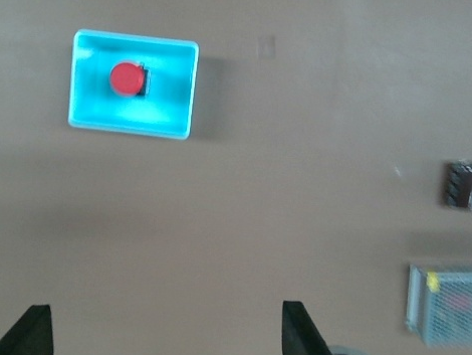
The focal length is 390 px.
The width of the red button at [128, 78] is 3.8 centimetres.
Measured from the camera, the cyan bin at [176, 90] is 51.5 centimetres away.
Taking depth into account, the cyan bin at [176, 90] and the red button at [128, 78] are 9.5 centimetres apart.
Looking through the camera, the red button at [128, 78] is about 43.4 centimetres away.
